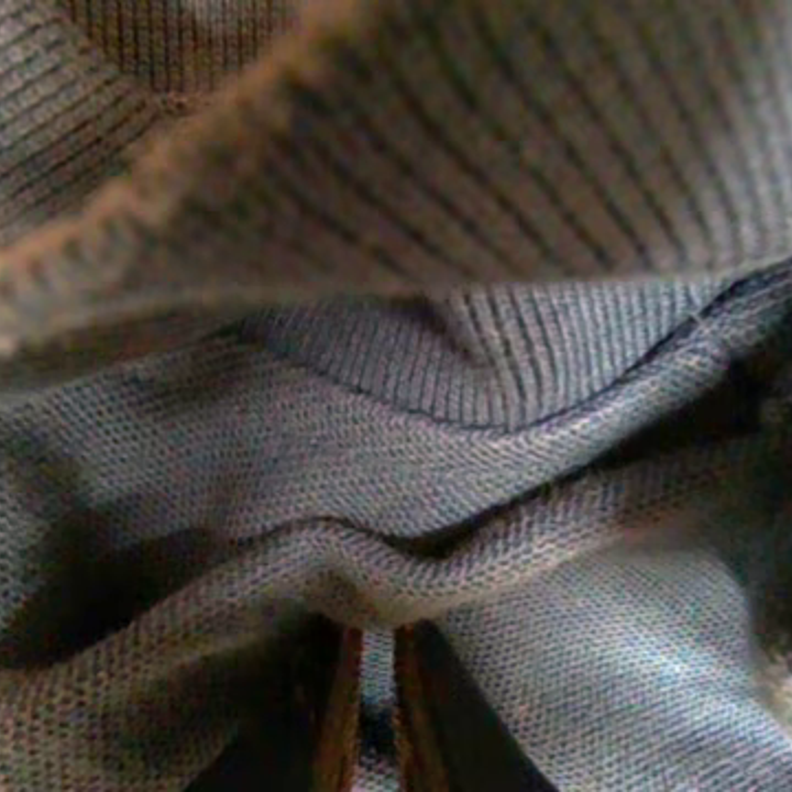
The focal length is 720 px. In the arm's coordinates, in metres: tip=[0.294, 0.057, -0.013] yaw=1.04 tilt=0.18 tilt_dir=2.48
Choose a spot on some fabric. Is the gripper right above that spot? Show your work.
Fabric: at (493, 331)
Going straight down, the gripper lands at: (374, 650)
Offset right in the image ≈ 0.011 m
Offset up in the image ≈ 0.046 m
Image right, in the arm's axes = (cos(yaw), sin(yaw)) = (cos(1.04), sin(1.04)) = (0.506, 0.862)
Image up, in the arm's axes = (-sin(yaw), cos(yaw)) = (-0.862, 0.506)
Move = offset right * image right + offset up * image up = 0.011 * (0.506, 0.862) + 0.046 * (-0.862, 0.506) = (-0.034, 0.033) m
Target = tip + move = (0.294, 0.057) + (-0.034, 0.033) = (0.260, 0.090) m
Distance to move = sqrt((-0.034)^2 + 0.033^2) = 0.047 m
Lined up (within 0.02 m)? 0.047 >= 0.02, so no
